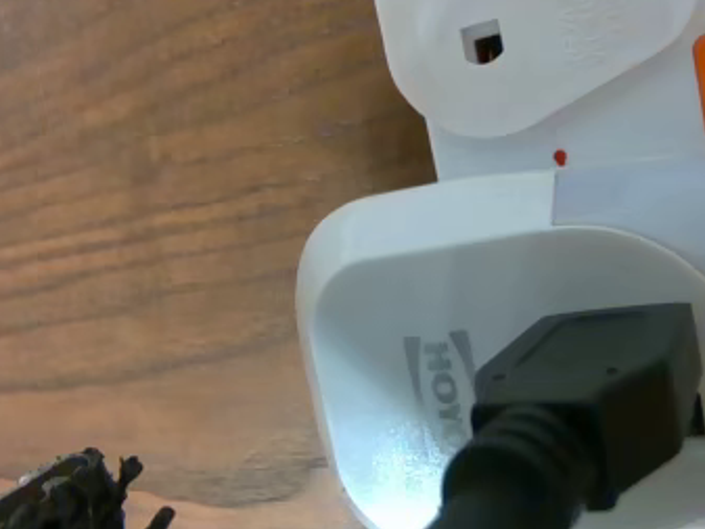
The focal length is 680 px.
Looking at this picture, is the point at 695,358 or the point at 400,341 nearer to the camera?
the point at 695,358

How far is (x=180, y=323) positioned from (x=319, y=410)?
0.089 meters

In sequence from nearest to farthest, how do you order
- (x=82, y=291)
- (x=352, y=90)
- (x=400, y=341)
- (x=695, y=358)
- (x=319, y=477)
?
(x=695, y=358), (x=400, y=341), (x=352, y=90), (x=319, y=477), (x=82, y=291)

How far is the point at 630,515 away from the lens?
0.075 metres

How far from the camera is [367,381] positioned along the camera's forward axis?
0.296ft

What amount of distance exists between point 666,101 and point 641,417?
0.207 feet

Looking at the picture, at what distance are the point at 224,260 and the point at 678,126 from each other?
0.110 metres

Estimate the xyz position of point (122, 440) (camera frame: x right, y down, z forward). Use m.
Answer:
(-0.062, 0.048, 0.195)

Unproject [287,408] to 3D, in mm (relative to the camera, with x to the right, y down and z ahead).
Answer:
(-15, 35, 169)

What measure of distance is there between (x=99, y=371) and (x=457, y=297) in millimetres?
141

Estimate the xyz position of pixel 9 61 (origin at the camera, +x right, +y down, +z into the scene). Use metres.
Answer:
(-0.090, -0.054, 0.188)

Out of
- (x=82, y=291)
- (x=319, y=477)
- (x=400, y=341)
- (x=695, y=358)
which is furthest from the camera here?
(x=82, y=291)

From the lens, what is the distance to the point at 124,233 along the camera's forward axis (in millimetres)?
182

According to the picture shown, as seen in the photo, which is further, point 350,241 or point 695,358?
point 350,241

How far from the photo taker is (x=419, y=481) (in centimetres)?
9.1

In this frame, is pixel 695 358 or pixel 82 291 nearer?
pixel 695 358

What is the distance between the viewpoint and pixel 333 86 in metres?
0.149

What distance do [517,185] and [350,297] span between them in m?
0.026

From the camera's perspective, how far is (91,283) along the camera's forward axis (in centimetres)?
19.0

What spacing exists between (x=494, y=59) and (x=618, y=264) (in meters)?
0.046

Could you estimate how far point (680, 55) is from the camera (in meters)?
0.092

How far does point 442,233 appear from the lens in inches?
3.20

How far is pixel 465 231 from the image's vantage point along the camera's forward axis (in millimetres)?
80
